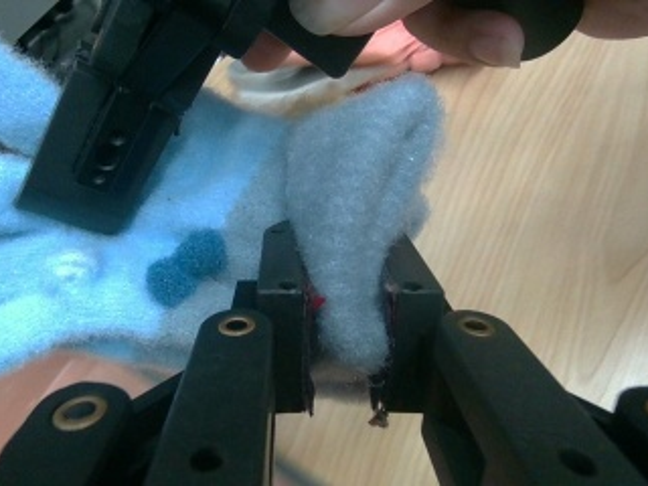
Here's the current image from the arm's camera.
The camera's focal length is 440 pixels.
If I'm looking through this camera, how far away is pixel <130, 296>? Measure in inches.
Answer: Approximately 4.3 inches
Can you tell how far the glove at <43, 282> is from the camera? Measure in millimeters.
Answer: Approximately 103 millimeters
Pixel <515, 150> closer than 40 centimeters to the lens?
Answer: Yes
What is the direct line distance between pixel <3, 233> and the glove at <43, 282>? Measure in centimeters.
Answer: Approximately 1.7 centimeters
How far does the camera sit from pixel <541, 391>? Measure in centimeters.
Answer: Approximately 5.8 centimeters
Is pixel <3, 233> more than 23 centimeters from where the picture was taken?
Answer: No
